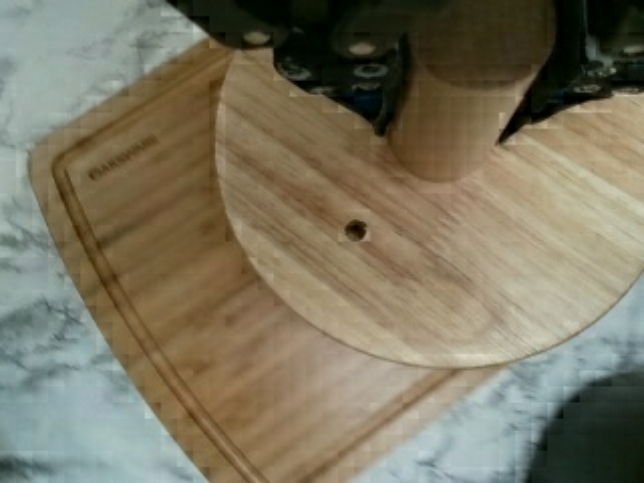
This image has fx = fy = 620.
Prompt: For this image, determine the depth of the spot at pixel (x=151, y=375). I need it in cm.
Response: 39.0 centimetres.

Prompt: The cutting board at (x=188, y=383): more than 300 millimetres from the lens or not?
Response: Yes.

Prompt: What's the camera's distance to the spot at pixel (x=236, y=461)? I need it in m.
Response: 0.386 metres.

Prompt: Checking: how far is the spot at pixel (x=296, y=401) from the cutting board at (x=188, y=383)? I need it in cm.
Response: 6.9 centimetres.

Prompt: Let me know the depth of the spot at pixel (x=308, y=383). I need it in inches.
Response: 15.5 inches.

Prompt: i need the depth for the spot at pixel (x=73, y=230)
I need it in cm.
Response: 40.2 centimetres.

